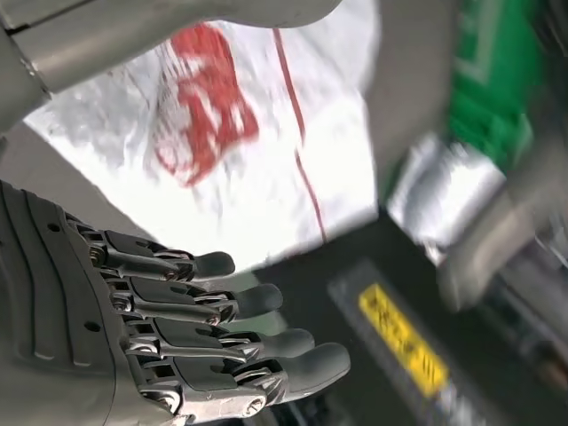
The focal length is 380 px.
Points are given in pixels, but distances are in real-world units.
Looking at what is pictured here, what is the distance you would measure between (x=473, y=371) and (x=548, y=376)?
0.046 meters

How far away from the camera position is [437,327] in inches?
12.03

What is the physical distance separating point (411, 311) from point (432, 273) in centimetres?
3.6

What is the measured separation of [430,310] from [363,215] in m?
0.103

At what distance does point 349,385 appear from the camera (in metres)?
0.305

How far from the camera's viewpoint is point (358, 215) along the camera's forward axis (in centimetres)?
36.9

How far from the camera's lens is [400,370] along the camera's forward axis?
29.9 centimetres

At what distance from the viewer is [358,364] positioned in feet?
1.017

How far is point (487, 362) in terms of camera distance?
0.286 metres

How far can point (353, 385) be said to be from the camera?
304 mm

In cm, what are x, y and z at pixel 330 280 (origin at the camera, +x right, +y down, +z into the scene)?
(4.1, 6.1, 34.8)

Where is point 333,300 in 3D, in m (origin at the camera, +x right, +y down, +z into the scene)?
(0.043, 0.077, 0.339)

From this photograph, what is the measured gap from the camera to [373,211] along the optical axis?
1.205 feet

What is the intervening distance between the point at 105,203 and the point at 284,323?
185mm

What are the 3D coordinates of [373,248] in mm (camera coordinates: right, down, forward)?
(80, 32, 350)

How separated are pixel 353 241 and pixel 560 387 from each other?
0.582 ft

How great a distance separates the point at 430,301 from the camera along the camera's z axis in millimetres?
316

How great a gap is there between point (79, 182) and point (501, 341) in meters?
0.318
